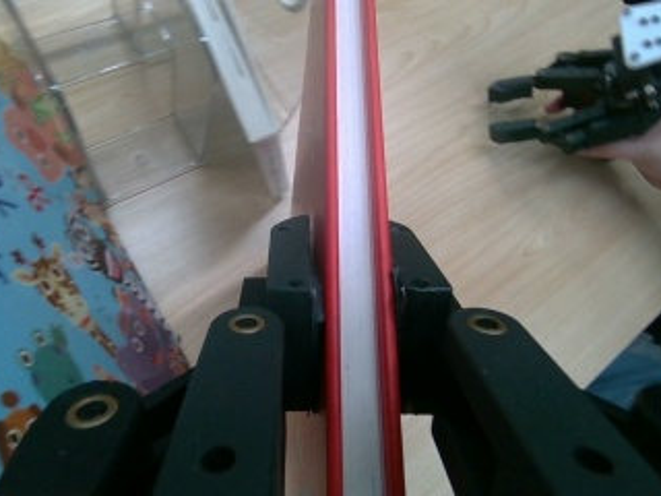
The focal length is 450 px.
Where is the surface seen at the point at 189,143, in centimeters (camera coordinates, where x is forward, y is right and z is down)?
(34.7, -11.2, -8.3)

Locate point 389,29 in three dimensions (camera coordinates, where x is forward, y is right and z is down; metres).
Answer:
(0.448, 0.057, -0.215)

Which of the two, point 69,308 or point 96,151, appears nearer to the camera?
point 69,308

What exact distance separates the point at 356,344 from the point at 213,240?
0.275 meters

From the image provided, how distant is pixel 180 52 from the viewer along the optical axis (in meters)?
0.276

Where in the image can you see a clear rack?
(135, 114)

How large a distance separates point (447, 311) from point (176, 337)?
0.880 ft

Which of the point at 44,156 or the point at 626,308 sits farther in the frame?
the point at 626,308

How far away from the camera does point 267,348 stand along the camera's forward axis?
0.068 m

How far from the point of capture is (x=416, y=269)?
87 millimetres

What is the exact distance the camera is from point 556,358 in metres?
0.422

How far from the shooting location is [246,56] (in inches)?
9.27

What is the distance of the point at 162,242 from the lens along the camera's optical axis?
0.322 meters

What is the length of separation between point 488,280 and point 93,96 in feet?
1.198

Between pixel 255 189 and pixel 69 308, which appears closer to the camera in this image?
pixel 69 308

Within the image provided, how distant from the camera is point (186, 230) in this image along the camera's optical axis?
33.1 cm

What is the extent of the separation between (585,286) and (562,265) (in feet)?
0.102

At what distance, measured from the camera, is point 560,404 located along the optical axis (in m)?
0.058
